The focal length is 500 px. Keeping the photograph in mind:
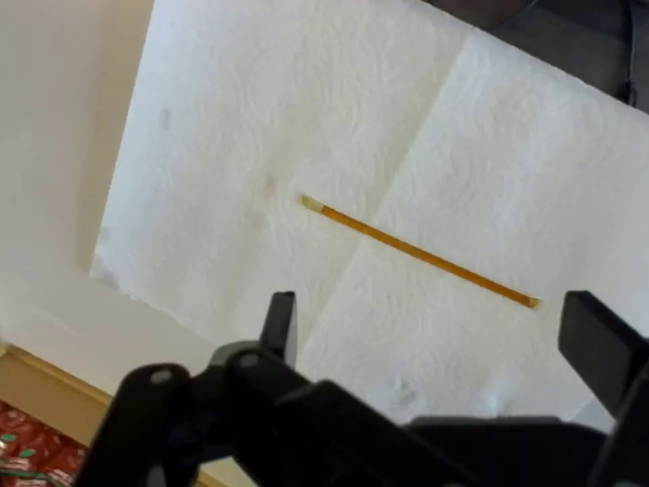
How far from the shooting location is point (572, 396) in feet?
1.041

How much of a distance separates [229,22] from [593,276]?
268 mm

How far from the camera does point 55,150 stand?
380mm

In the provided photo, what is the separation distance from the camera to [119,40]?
1.098 ft

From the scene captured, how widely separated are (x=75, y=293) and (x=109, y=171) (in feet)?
0.393

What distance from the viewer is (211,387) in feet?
0.372

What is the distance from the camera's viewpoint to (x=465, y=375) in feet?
1.101

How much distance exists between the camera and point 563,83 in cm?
26.3

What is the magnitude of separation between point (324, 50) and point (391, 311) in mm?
172

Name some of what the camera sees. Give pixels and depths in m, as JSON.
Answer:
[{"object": "white paper sheet", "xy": [207, 169], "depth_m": 0.344}]

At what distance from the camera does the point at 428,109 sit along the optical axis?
28.8cm

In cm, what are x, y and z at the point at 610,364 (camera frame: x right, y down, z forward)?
(7.6, 3.2, 13.1)

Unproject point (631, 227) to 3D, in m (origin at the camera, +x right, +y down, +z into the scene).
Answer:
(0.173, -0.009, 0.276)

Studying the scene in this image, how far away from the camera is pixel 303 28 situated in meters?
0.294

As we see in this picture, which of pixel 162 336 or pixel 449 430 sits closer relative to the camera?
pixel 449 430

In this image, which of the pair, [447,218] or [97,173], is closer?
[447,218]

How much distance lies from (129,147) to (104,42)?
2.73 inches

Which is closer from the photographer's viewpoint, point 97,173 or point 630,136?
point 630,136
